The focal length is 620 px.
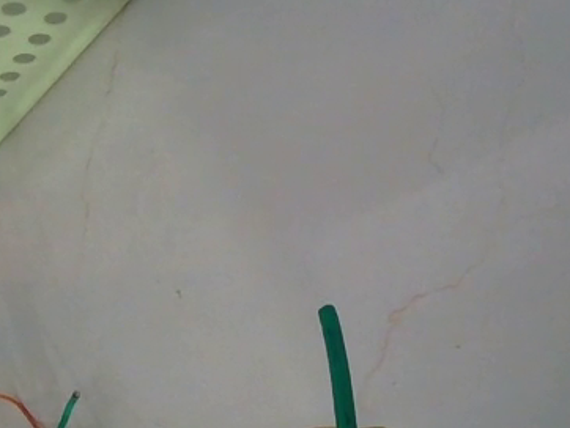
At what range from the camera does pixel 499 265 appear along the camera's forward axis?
0.143 metres

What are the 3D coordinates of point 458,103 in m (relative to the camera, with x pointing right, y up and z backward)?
(0.043, 0.028, -0.152)

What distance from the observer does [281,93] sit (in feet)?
0.640

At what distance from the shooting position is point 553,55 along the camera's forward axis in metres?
0.135

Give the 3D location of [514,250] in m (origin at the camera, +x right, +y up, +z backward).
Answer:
(0.054, -0.009, -0.141)

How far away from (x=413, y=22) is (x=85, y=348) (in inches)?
7.88

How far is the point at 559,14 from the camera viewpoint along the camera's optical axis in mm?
134

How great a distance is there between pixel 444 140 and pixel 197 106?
0.332ft

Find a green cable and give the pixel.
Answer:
(337, 381)

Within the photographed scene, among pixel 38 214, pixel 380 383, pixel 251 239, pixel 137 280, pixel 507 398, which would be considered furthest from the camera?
pixel 38 214

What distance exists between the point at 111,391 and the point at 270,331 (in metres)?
0.102

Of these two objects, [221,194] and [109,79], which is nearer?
[221,194]

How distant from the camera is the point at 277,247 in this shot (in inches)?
7.70

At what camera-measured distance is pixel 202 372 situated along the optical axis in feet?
0.726

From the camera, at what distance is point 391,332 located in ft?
0.542

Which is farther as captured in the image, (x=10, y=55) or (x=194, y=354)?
(x=10, y=55)

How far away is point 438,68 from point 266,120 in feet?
0.206

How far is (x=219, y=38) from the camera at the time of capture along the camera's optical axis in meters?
0.216
